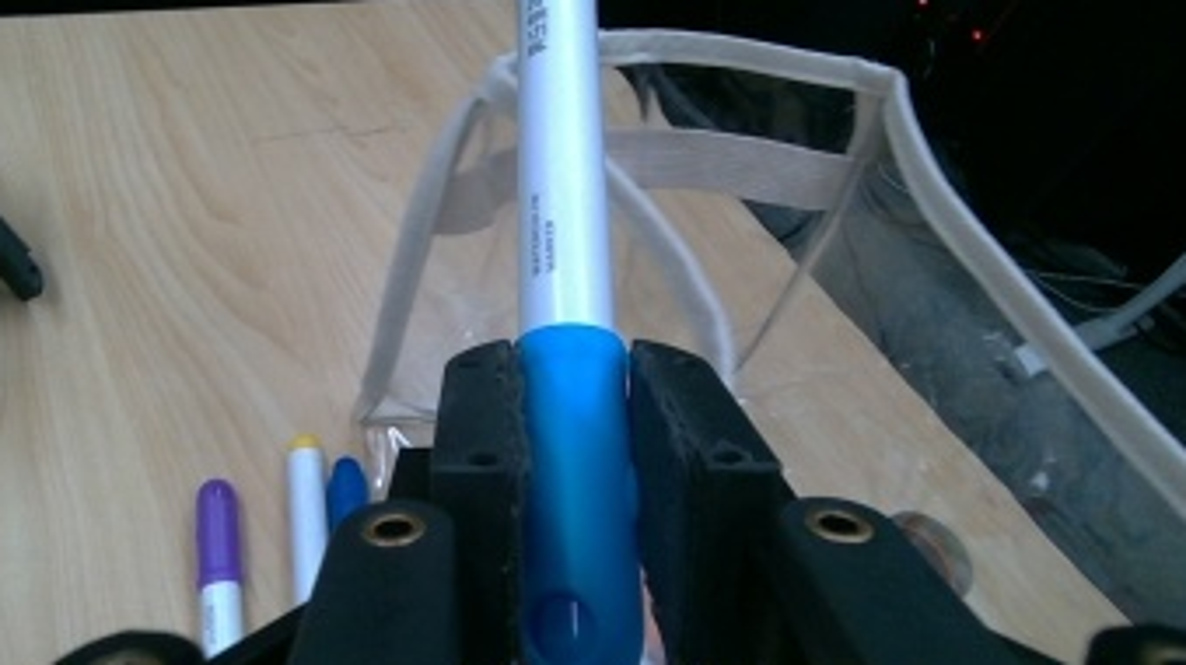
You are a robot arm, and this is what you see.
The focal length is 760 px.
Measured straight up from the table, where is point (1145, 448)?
Its height is 0.205 m.
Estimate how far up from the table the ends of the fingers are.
The tips are 0.228 m up.
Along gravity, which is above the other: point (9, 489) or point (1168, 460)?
Point (1168, 460) is higher.
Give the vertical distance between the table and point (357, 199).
Its height is 0.000 m.
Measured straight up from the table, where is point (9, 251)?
Its height is 0.029 m.
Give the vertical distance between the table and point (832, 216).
Its height is 0.145 m.
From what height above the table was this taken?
The camera is at 0.315 m.
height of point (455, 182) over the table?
Its height is 0.169 m.
